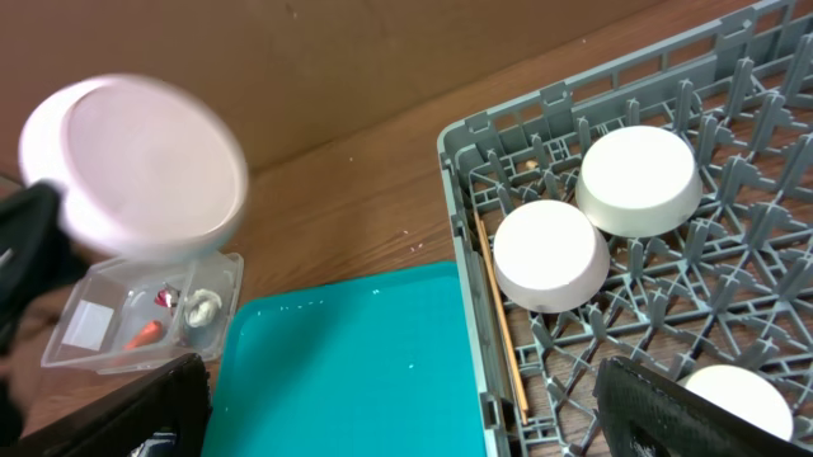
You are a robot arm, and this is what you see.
the grey dish rack near (701, 304) lateral side vs the fingertips ... Right.
the white bowl near (639, 188) left/right from fingers ... Right: 8.8 inches.
jaw tips to the grey dish rack near (701, 304) forward along the approach axis ... 9.9 inches.
approach-axis distance from the gripper tips to the white bowl near (639, 188) ... 11.8 inches.
